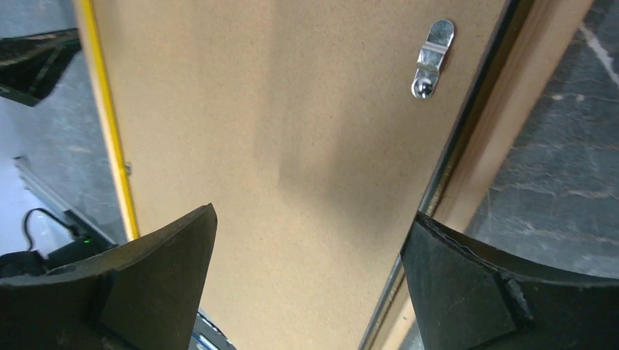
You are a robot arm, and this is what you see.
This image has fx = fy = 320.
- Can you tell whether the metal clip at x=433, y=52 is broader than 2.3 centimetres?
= no
